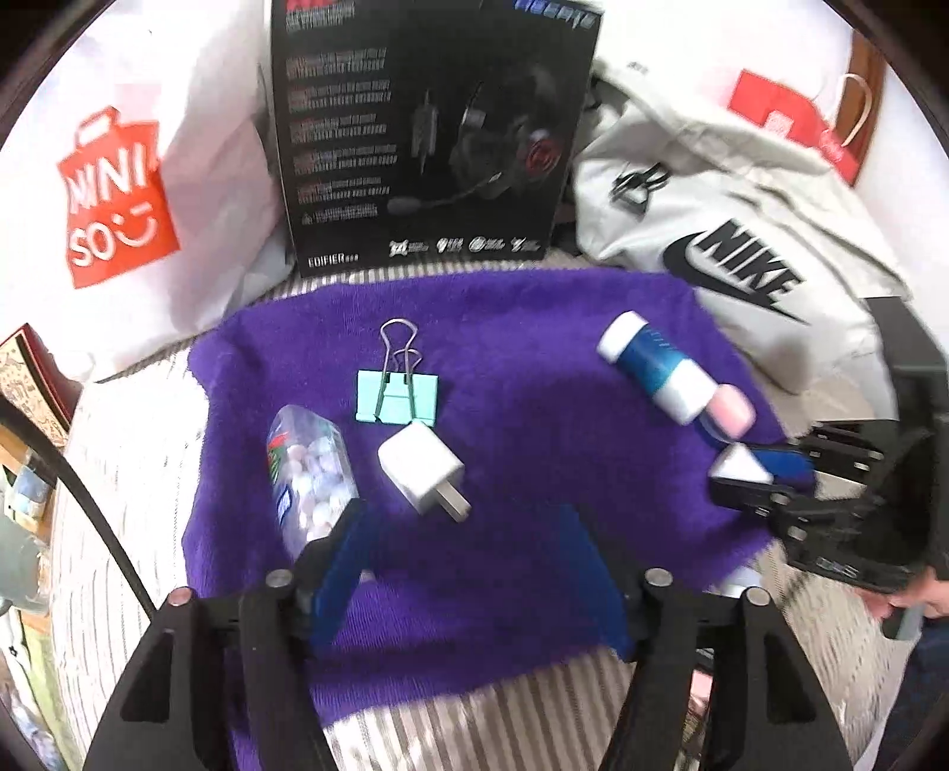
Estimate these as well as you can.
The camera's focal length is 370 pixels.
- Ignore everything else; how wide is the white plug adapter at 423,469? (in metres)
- 0.029 metres
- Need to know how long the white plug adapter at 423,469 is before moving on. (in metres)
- 0.048 metres
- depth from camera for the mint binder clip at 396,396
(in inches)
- 7.2 inches
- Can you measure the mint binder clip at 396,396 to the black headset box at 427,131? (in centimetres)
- 17.5 centimetres
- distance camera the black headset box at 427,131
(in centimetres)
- 18.5 centimetres
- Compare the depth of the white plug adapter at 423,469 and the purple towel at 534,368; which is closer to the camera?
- the white plug adapter
